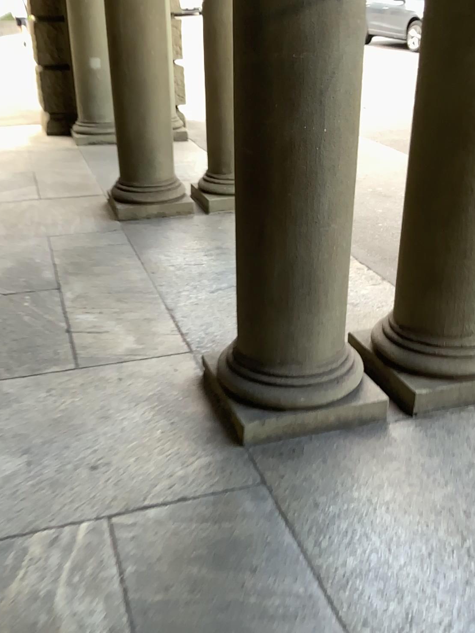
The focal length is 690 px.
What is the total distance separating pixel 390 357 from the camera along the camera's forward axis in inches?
107

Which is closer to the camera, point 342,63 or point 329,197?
point 342,63

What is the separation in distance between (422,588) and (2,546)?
1.19 metres

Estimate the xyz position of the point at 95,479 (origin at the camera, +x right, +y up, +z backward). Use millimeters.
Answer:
(-471, -541, -2263)

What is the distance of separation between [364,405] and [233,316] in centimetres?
99

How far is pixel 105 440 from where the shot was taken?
247cm

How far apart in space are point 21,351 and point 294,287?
56.9 inches

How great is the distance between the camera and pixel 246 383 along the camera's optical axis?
8.08 ft

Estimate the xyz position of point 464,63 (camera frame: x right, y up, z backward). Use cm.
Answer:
(74, 82, -225)

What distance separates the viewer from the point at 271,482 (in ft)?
7.37

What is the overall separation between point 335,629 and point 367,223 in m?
3.34

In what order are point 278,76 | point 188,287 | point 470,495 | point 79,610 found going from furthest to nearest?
1. point 188,287
2. point 470,495
3. point 278,76
4. point 79,610

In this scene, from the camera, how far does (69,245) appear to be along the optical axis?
4.47m

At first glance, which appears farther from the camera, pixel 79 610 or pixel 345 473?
pixel 345 473

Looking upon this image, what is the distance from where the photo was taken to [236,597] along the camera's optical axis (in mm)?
1797

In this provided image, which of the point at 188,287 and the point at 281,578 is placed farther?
the point at 188,287

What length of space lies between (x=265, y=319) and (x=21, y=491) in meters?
0.99

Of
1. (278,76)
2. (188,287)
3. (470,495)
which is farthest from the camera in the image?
(188,287)

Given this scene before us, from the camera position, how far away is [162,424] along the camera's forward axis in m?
2.56

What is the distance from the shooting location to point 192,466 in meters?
2.33

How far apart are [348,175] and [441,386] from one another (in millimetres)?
933

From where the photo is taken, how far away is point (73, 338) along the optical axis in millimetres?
3225

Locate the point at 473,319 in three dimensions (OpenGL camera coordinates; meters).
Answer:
(0.90, -0.01, -2.60)
